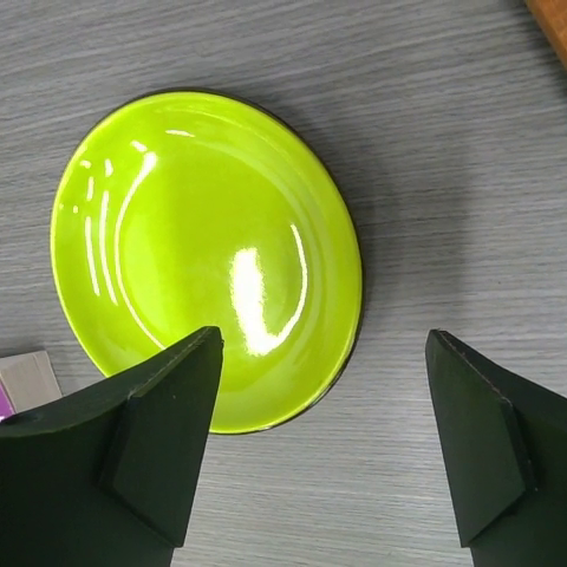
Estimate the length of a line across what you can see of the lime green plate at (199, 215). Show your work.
True size ≈ 14.6 cm
Opposite edges: (63, 179), (356, 333)
Size in the image = √((356 - 63)² + (333 - 179)²) = 331 px
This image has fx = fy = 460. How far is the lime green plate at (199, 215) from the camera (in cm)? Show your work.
Depth = focal length · true size / size in the image = 460 · 14.6 / 331 = 20.3 cm
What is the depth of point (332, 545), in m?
0.246
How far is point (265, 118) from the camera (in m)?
0.173
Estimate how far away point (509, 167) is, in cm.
17.9
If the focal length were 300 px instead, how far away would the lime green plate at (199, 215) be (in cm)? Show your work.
Depth = focal length · true size / size in the image = 300 · 14.6 / 331 = 13.2 cm
